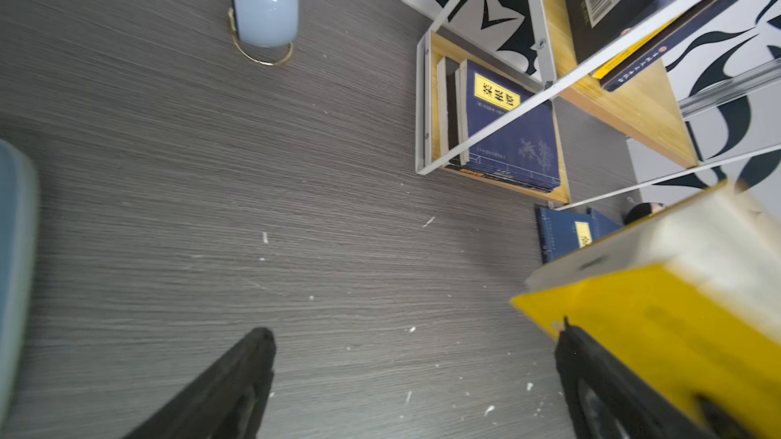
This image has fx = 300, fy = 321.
To center on the navy book at x=516, y=153, the arm must translate right.
From the hand's current position, the yellow cover label at x=489, y=91 is to the right.
The approach depth from the fingertips to the yellow cover label at x=489, y=91 is about 340 mm.
The z-distance from the camera to the navy book at x=516, y=153 is 401 mm.
